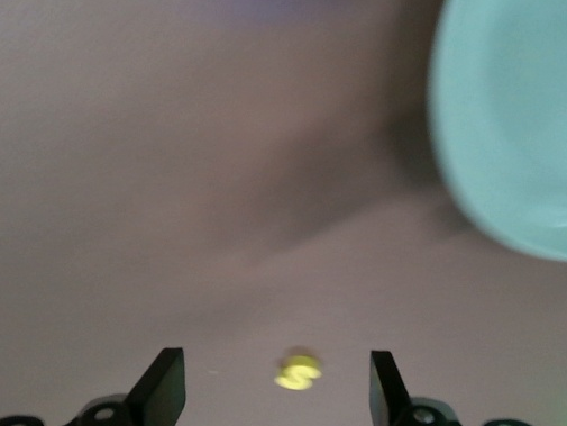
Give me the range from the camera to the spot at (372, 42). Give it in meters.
0.170 m.
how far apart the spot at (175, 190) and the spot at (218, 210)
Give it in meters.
0.022 m.
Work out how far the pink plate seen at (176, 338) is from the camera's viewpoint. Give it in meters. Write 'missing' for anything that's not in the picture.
missing
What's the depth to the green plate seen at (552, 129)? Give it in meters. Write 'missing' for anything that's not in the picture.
0.188 m.
